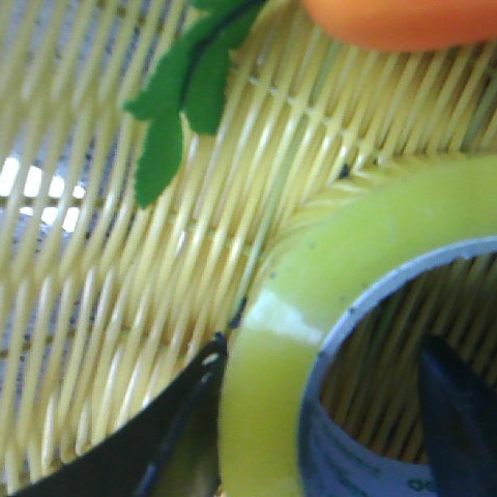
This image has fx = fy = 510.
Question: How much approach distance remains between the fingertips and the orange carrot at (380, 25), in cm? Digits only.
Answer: 1.6

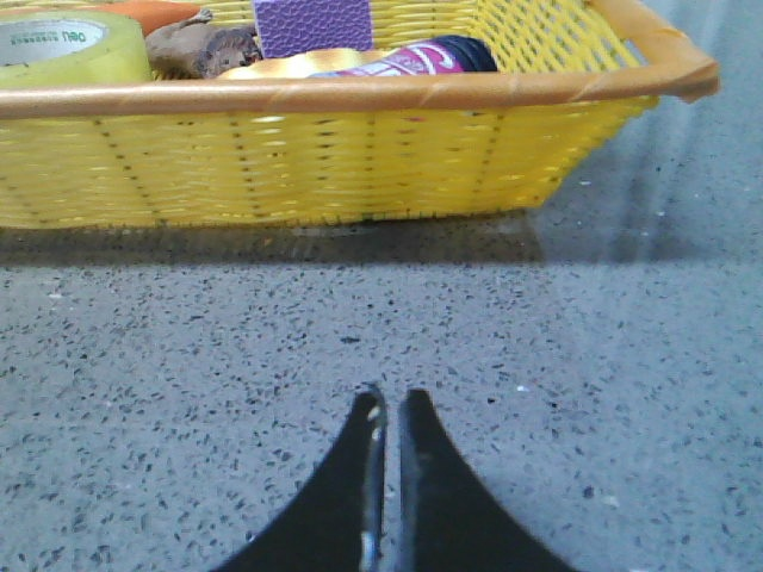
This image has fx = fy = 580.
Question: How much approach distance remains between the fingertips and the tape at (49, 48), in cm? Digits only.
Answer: 23.3

